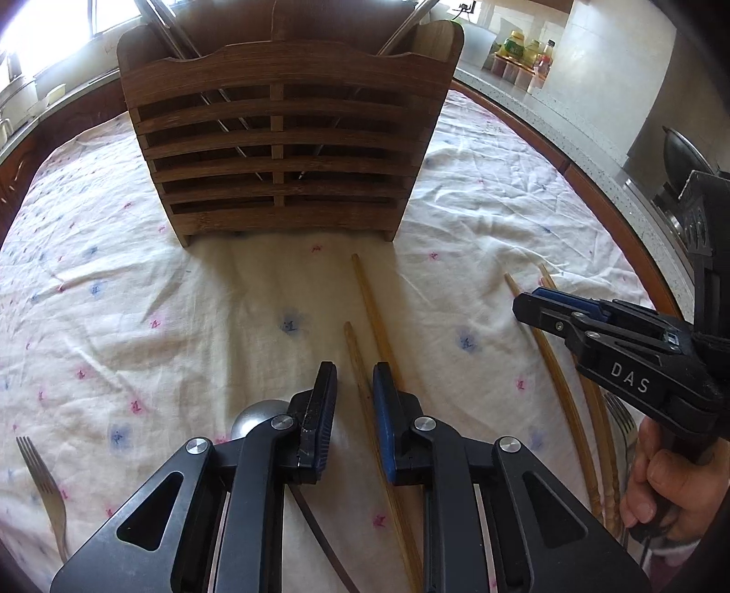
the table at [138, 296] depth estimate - 131 millimeters
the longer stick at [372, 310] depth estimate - 149 millimeters
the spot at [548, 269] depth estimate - 191 millimeters
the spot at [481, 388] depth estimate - 133 millimeters
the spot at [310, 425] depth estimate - 76 millimeters
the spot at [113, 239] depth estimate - 150 millimeters
